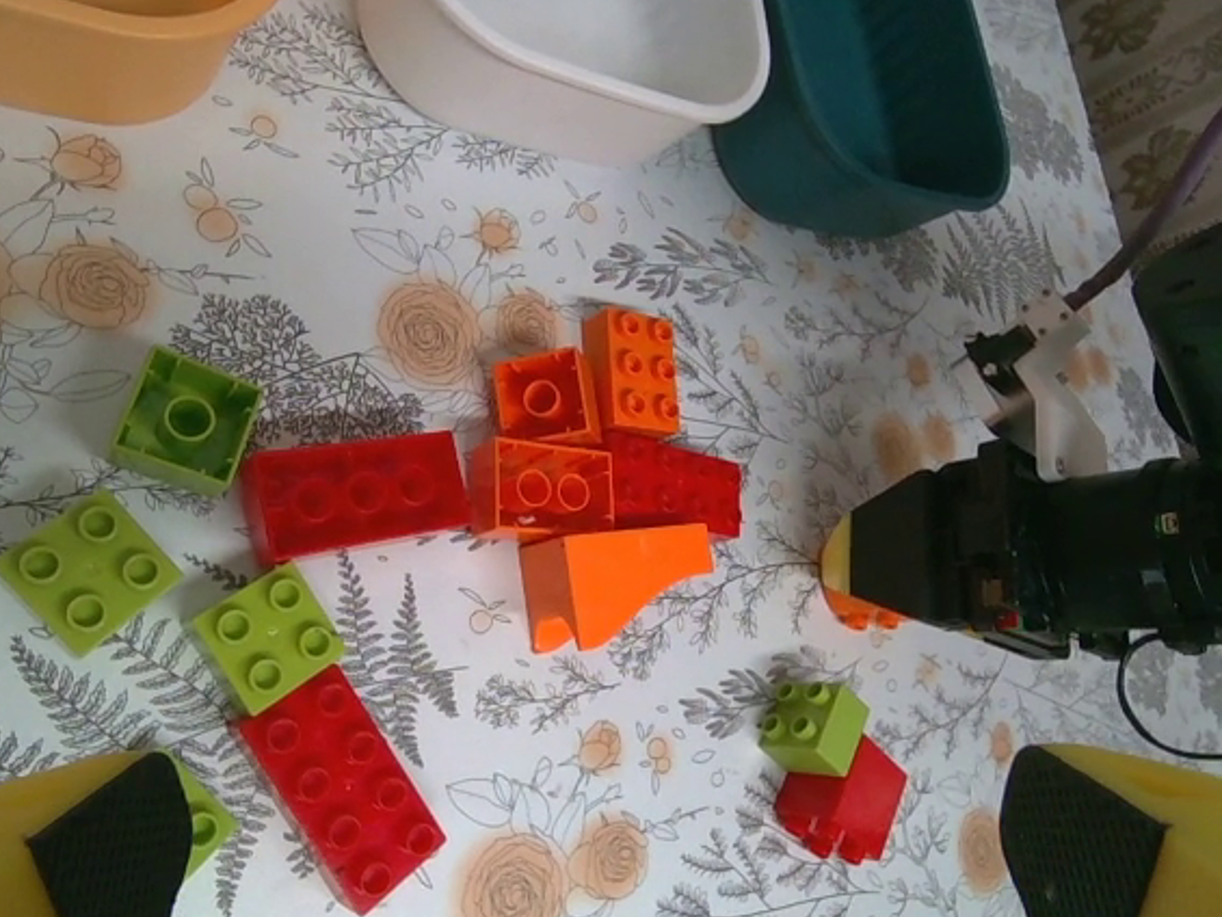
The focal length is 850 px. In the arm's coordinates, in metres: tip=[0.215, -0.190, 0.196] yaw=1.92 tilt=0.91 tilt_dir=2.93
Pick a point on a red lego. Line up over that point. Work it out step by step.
Red lego: at (316, 742)
Going straight down, the gripper lands at: (249, 754)
Error right in the picture ≈ 0.018 m
Error up in the picture ≈ 0.002 m
Picture right, in the arm's axes = (cos(yaw), sin(yaw)) = (cos(1.92), sin(1.92)) = (-0.342, 0.940)
Picture up, in the arm's axes = (-sin(yaw), cos(yaw)) = (-0.940, -0.342)
Move = error right × picture right + error up × picture up = 0.018 × (-0.342, 0.940) + 0.002 × (-0.940, -0.342) = (-0.008, 0.016) m
New position = tip + move = (0.215, -0.190) + (-0.008, 0.016) = (0.207, -0.174) m
Distance to move = √((-0.008)² + 0.016²) = 0.018 m
Already lined up (within 0.02 m)? 0.018 < 0.02, so yes
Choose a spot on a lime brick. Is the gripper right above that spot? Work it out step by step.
Lime brick: at (89, 565)
Going straight down, the gripper lands at: (249, 754)
Error right in the picture ≈ -0.044 m
Error up in the picture ≈ 0.047 m
Picture right, in the arm's axes = (cos(yaw), sin(yaw)) = (cos(1.92), sin(1.92)) = (-0.342, 0.940)
Picture up, in the arm's axes = (-sin(yaw), cos(yaw)) = (-0.940, -0.342)
Move = error right × picture right + error up × picture up = -0.044 × (-0.342, 0.940) + 0.047 × (-0.940, -0.342) = (-0.029, -0.057) m
New position = tip + move = (0.215, -0.190) + (-0.029, -0.057) = (0.186, -0.247) m
Distance to move = √((-0.029)² + (-0.057)²) = 0.064 m
Lined up (within 0.02 m)? 0.064 ≥ 0.02, so no
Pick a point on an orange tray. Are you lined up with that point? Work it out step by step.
Orange tray: at (115, 44)
Going straight down, the gripper lands at: (249, 754)
Error right in the picture ≈ -0.057 m
Error up in the picture ≈ 0.168 m
Picture right, in the arm's axes = (cos(yaw), sin(yaw)) = (cos(1.92), sin(1.92)) = (-0.342, 0.940)
Picture up, in the arm's axes = (-sin(yaw), cos(yaw)) = (-0.940, -0.342)
Move = error right × picture right + error up × picture up = -0.057 × (-0.342, 0.940) + 0.168 × (-0.940, -0.342) = (-0.138, -0.111) m
New position = tip + move = (0.215, -0.190) + (-0.138, -0.111) = (0.077, -0.301) m
Distance to move = √((-0.138)² + (-0.111)²) = 0.177 m
Lined up (within 0.02 m)? 0.177 ≥ 0.02, so no
